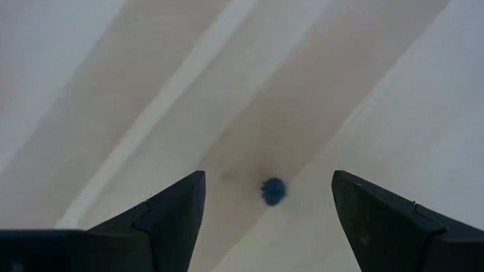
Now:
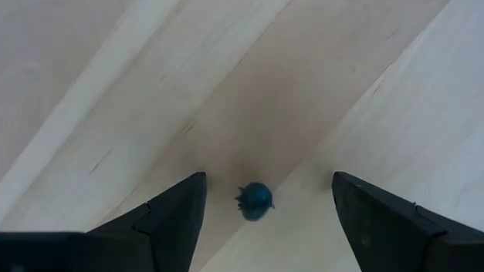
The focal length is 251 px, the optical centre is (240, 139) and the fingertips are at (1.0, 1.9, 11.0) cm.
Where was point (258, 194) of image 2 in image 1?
[275, 187]
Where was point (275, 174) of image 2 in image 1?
[288, 171]
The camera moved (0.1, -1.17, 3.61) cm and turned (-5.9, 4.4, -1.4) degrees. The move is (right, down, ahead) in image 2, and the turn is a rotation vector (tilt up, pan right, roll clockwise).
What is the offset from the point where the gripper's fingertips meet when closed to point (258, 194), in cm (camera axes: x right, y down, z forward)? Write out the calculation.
In image 1: (275, 187)
Lens distortion: small
Without the rotation = (275, 187) rotated by (5.9, -4.4, 1.4) degrees = (254, 161)
Disparity in y = 161 - 194 = -33 px
Pixels from centre = 161 - 139 = 22 px
Depth = (focal length * move down - pixels from centre * move ahead) / disparity = (251 * (-1.17) - 22 * 3.61) / (-33) = (-293.67 - 79.42) / (-33) = -373.09 / (-33) = 11.3 cm
Right of the camera = (x - centre x) * depth / focal length = (258 - 240) * 11.3 / 251 = 0.8 cm
Down from the camera = (y - centre y) * depth / focal length = (194 - 139) * 11.3 / 251 = 2.5 cm
Offset = (right, down, depth) - fingertips = (0.8, 2.5, 11.3) - (1.0, 1.9, 11.0) = (-0.2, 0.6, 0.3) cm
Between the fingers? yes
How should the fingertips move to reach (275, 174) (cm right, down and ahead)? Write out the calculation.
In image 1: (288, 171)
Lens distortion: small
Without the rotation = (288, 171) rotated by (5.9, -4.4, 1.4) degrees = (267, 146)
Disparity in y = 146 - 174 = -28 px
Pixels from centre = 146 - 139 = 7 px
Depth = (focal length * move down - pixels from centre * move ahead) / disparity = (251 * (-1.17) - 7 * 3.61) / (-28) = (-293.67 - 25.27) / (-28) = -318.94 / (-28) = 11.4 cm
Right of the camera = (x - centre x) * depth / focal length = (275 - 240) * 11.4 / 251 = 1.6 cm
Down from the camera = (y - centre y) * depth / focal length = (174 - 139) * 11.4 / 251 = 1.6 cm
Offset = (right, down, depth) - fingertips = (1.6, 1.6, 11.4) - (1.0, 1.9, 11.0) = (0.6, -0.3, 0.4) cm
Between the fingers? maybe
